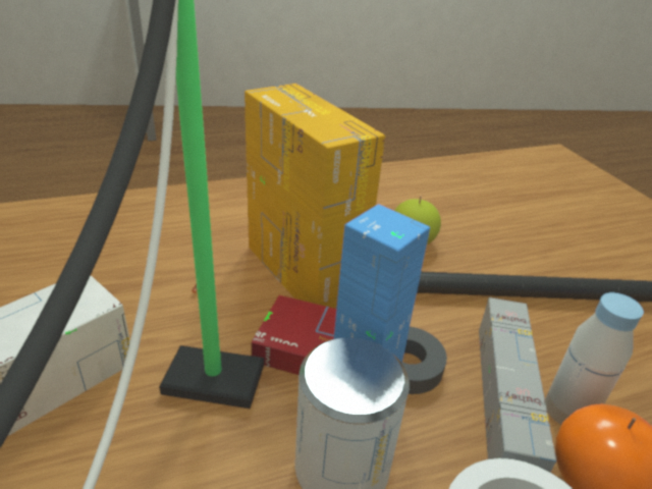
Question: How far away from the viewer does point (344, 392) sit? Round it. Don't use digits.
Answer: Thirty-four centimetres

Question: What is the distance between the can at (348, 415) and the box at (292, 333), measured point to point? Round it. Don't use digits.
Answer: Eighteen centimetres

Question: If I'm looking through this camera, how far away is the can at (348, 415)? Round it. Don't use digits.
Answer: Thirty-three centimetres

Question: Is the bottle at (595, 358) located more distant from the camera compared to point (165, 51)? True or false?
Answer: True

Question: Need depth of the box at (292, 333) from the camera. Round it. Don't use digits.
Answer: Fifty centimetres

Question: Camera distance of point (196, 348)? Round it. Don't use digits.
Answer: Forty-nine centimetres

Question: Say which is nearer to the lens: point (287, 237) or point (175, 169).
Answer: Point (287, 237)

